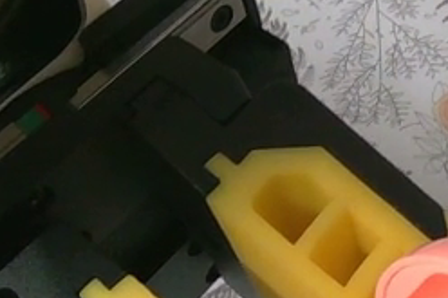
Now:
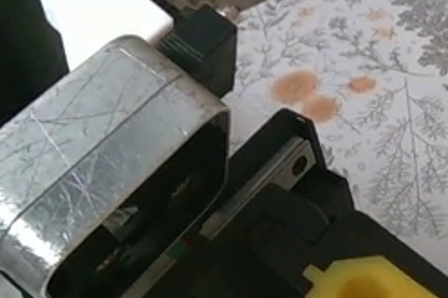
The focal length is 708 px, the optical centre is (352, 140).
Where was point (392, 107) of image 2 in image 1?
out of view
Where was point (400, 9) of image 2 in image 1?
out of view
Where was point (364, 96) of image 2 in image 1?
out of view
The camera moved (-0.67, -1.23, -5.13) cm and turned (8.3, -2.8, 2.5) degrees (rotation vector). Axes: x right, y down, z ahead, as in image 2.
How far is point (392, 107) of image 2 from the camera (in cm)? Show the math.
In image 1: out of view, so can't triangulate
Depth by eye ≈ 52.1 cm
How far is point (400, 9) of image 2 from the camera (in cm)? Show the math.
In image 1: out of view, so can't triangulate
Depth by eye ≈ 61.4 cm
